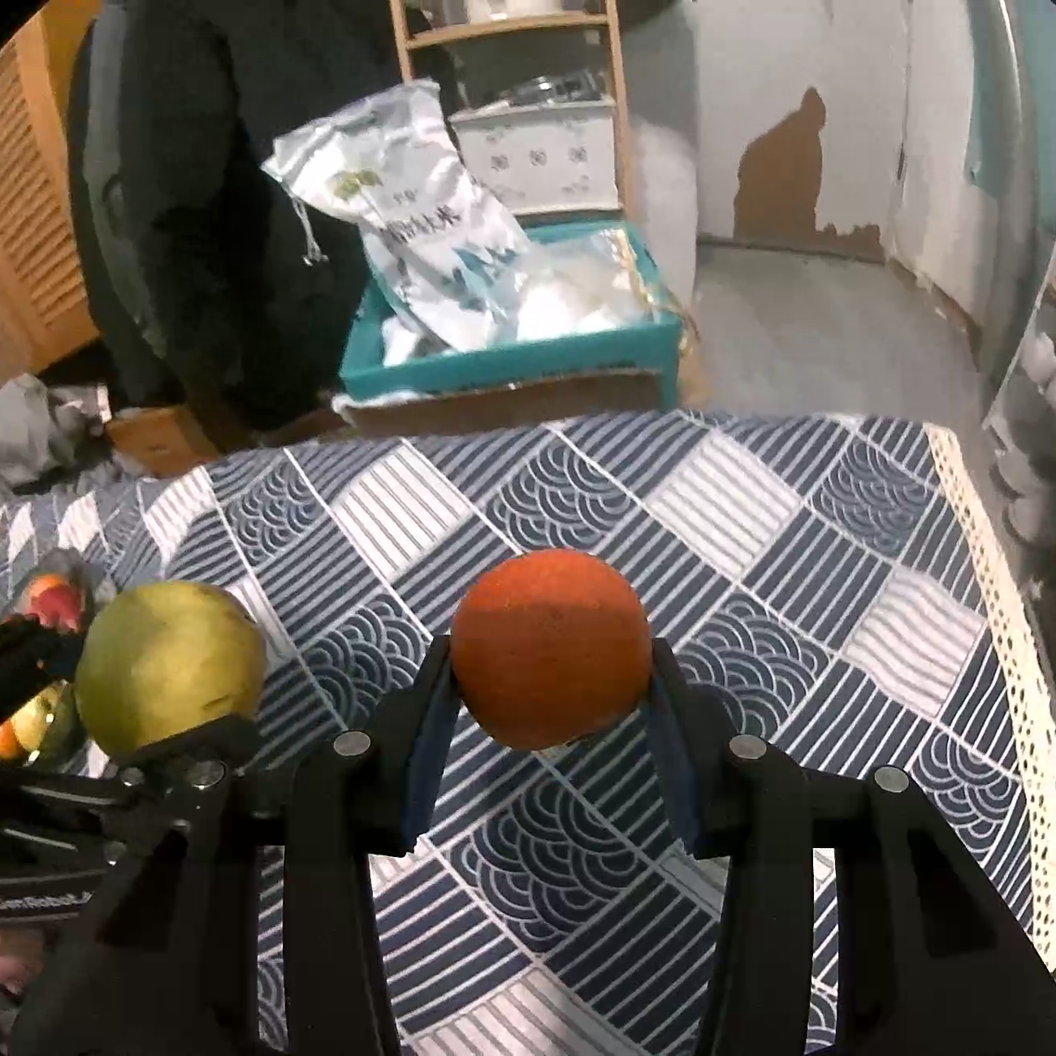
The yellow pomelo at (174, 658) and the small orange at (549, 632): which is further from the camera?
The yellow pomelo

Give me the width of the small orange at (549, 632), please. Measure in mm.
Around 40 millimeters

